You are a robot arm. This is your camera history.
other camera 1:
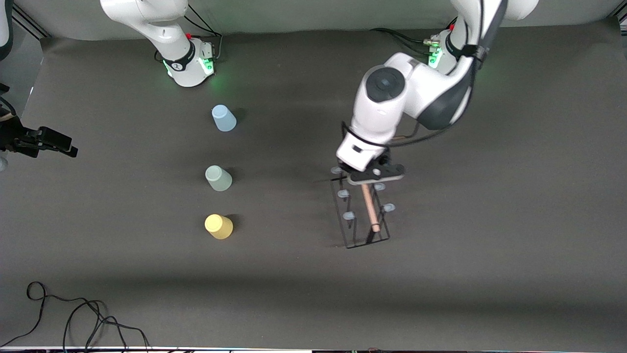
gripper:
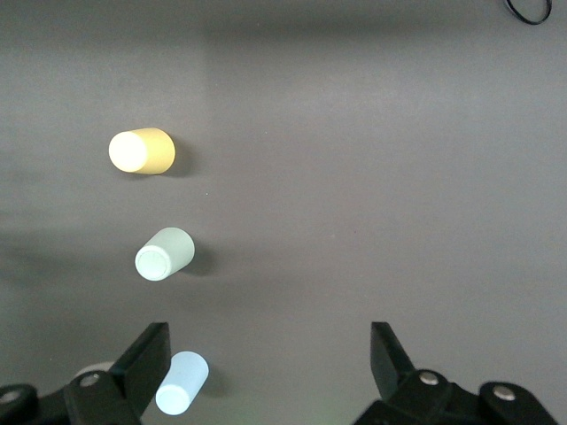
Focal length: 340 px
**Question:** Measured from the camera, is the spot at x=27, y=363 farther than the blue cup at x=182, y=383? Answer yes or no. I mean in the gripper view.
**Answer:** yes

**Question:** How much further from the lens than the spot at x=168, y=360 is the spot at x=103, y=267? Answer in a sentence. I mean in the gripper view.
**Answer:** It's 454 mm deeper.

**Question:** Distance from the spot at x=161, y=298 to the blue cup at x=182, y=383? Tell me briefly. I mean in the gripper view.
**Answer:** ~149 mm

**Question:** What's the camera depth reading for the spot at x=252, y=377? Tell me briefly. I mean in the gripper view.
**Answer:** Approximately 641 mm.

